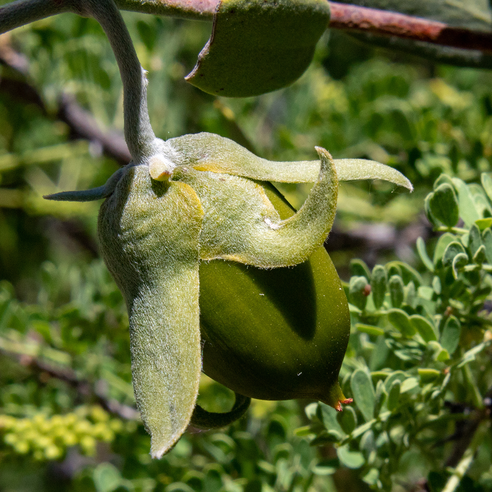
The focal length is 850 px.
Prompt: Find the real distance, not the image one, between the green seed capsule near <274, 325> and the curved sepal near <157, 295>. I need it in mm. Leave out the unit.
Response: 9

Prompt: Give me the range from the camera to the green seed capsule near <274, 325>. I need it in mm. Leave out the unit.
Response: 63

Prompt: Range to the spot at <128, 55>? I need it in mm. Leave out the unit.
Response: 65

Prompt: Camera distance of the curved sepal near <157, 295>? I need it in mm. Leave out the unit.
Response: 65

Prompt: I want to know how far the spot at <487, 278> is from the green leaf near <363, 393>. I need it in mm. Leave out the unit.
Response: 16

Prompt: Tell me how far it is between the spot at <475, 272> and the spot at <490, 367>. I need it in mm. Leave out the unit.
Response: 14

